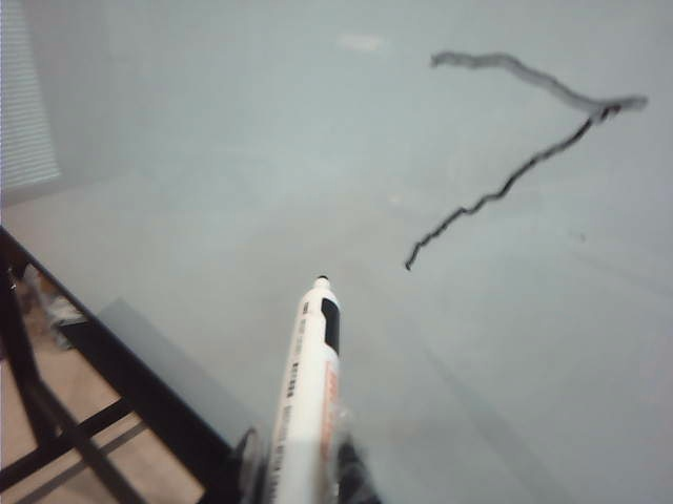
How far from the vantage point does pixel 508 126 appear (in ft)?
0.54

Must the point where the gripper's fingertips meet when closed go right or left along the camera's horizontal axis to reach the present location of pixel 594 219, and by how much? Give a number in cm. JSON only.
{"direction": "right", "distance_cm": 9.1}

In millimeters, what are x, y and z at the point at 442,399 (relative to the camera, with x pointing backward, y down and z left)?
(-225, 70, -47)

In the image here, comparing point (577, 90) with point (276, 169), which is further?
point (276, 169)

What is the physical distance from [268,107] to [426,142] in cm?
8.8

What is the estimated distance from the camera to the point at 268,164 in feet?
0.81

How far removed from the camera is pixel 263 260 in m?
0.28

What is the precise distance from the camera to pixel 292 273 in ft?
0.87

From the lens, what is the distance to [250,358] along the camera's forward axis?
331 mm

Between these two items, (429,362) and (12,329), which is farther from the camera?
(12,329)

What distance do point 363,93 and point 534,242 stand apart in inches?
3.50

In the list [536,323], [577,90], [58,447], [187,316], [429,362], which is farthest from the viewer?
[58,447]

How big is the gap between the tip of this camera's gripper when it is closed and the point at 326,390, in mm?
19

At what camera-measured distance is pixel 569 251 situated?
16.4cm

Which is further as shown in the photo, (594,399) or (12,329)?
(12,329)

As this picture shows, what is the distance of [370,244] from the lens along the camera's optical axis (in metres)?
0.22

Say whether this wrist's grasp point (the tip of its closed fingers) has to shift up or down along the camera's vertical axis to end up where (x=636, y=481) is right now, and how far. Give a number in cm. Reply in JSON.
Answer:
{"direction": "down", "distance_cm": 4.8}

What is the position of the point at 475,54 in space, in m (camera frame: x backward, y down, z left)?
(-0.162, -0.066, -0.045)

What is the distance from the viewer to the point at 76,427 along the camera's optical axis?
30.03 inches

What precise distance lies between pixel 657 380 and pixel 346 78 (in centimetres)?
15.9

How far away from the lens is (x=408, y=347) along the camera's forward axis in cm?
22.8

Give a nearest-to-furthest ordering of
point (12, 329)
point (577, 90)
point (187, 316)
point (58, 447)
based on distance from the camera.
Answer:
1. point (577, 90)
2. point (187, 316)
3. point (12, 329)
4. point (58, 447)

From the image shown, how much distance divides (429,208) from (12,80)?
431 millimetres

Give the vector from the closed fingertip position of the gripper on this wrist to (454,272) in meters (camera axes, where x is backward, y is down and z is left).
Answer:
(-0.101, -0.028, -0.055)

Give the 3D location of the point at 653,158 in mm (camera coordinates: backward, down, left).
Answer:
(-140, -27, -90)

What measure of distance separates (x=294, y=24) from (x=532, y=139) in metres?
0.11

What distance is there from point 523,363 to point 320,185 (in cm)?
11.9
